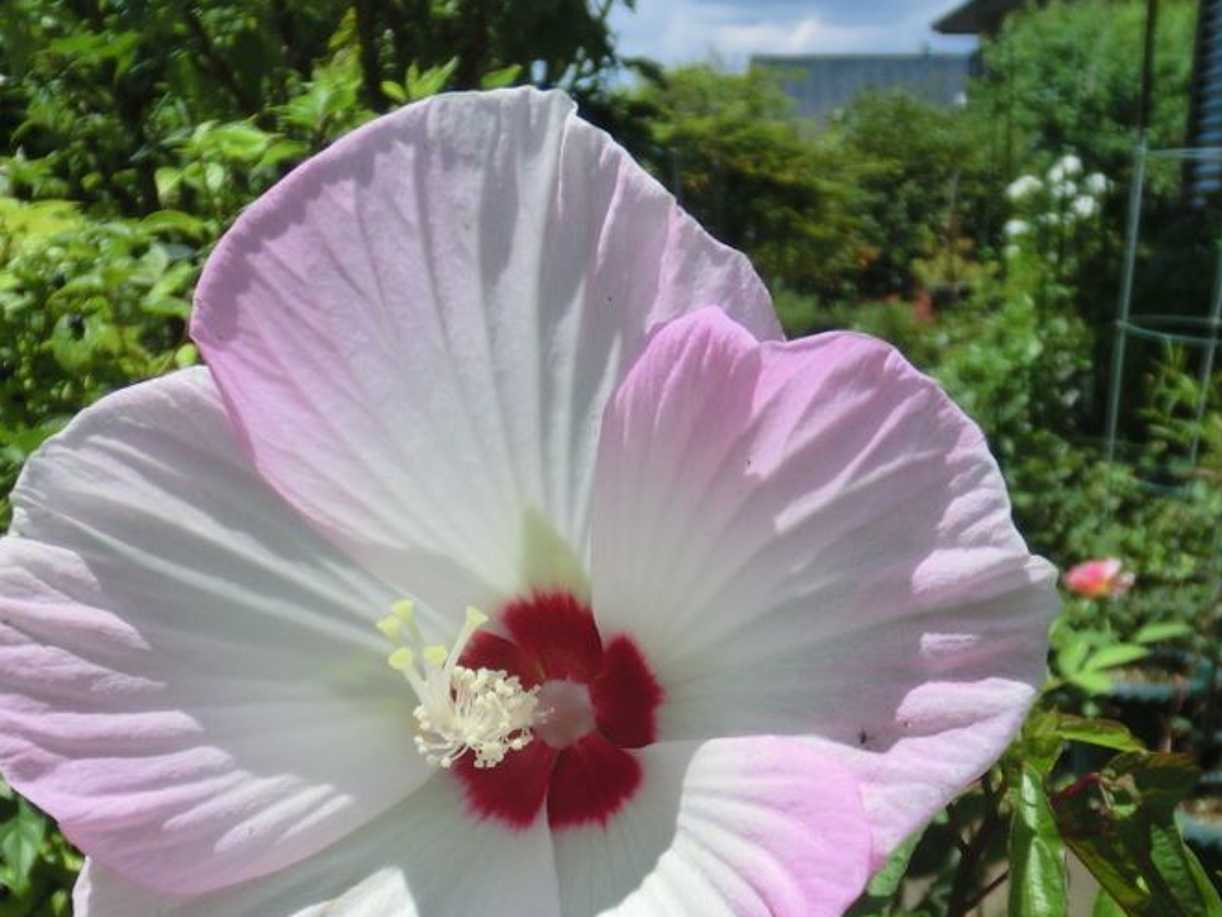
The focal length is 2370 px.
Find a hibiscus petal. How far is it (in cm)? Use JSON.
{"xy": [452, 334], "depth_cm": 41.4}
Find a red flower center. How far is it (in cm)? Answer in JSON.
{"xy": [569, 716], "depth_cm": 45.0}
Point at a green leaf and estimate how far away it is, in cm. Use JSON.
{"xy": [1035, 916], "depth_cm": 39.4}
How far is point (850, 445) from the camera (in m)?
0.38
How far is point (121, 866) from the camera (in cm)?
40.6
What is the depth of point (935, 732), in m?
0.38
